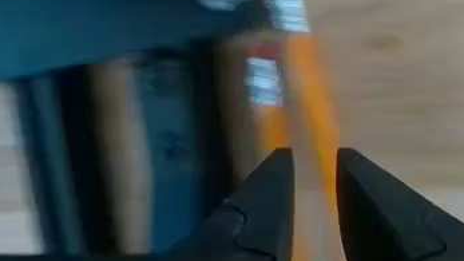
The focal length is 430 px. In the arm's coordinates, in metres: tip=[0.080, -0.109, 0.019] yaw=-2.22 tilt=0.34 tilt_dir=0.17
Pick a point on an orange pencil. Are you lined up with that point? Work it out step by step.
Orange pencil: at (305, 105)
Where the gripper would land: (342, 131)
Error right in the picture ≈ -0.014 m
Error up in the picture ≈ 0.010 m
Picture right, in the arm's axes = (cos(yaw), sin(yaw)) = (cos(-2.22), sin(-2.22)) = (-0.605, -0.797)
Picture up, in the arm's axes = (-sin(yaw), cos(yaw)) = (0.797, -0.605)
Move = error right * picture right + error up * picture up = -0.014 * (-0.605, -0.797) + 0.010 * (0.797, -0.605) = (0.016, 0.005) m
Goal = tip + move = (0.080, -0.109) + (0.016, 0.005) = (0.096, -0.104) m
Length of the move = sqrt(0.016^2 + 0.005^2) = 0.017 m
Lined up (within 0.02 m)? 0.017 < 0.02, so yes
